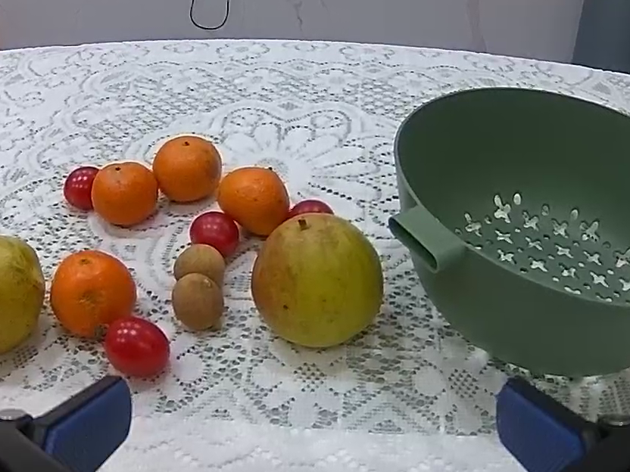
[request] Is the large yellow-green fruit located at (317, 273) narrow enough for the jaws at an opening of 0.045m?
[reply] nope
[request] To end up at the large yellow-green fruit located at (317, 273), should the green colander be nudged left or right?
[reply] left
